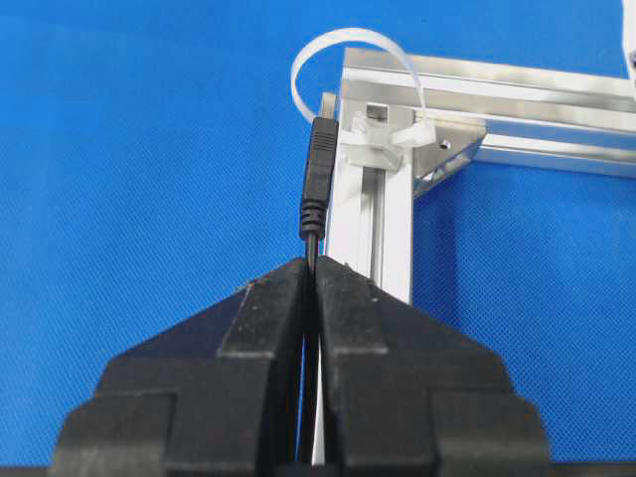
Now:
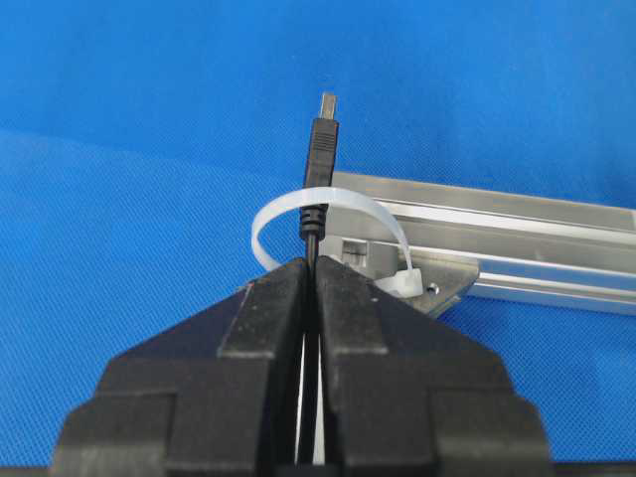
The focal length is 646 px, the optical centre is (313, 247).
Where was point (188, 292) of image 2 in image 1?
[231, 157]
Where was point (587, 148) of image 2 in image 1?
[589, 38]
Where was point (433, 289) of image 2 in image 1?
[445, 146]
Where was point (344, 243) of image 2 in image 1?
[368, 108]
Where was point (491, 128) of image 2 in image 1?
[500, 21]
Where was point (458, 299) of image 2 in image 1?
[467, 161]
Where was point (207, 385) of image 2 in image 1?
on the gripper
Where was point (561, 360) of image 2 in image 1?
[559, 213]
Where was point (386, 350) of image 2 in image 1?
on the gripper
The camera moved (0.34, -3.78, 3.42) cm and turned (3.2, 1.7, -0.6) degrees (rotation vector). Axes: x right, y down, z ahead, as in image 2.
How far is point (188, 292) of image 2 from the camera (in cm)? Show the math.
Same point in image 1: (231, 157)
Lens distortion: small
With the camera's turn undone = (231, 157) rotated by (-3.2, -1.7, 0.6) degrees = (213, 192)
Shift in y = 192 − 292 = -100 px
Pixels from centre = 192 − 247 = -55 px
Depth = (focal length × move down − pixels from centre × move ahead) / shift = (646 × (-3.78) − (-55) × 3.42) / (-100) = (-2441.88 − (-188.1)) / (-100) = -2253.78 / (-100) = 22.5 cm
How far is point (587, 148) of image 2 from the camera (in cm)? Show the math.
Same point in image 1: (589, 38)
Lens distortion: small
With the camera's turn undone = (589, 38) rotated by (-3.2, -1.7, 0.6) degrees = (564, 82)
Shift in y = 82 − 148 = -66 px
Pixels from centre = 82 − 247 = -165 px
Depth = (focal length × move down − pixels from centre × move ahead) / shift = (646 × (-3.78) − (-165) × 3.42) / (-66) = (-2441.88 − (-564.3)) / (-66) = -1877.58 / (-66) = 28.4 cm
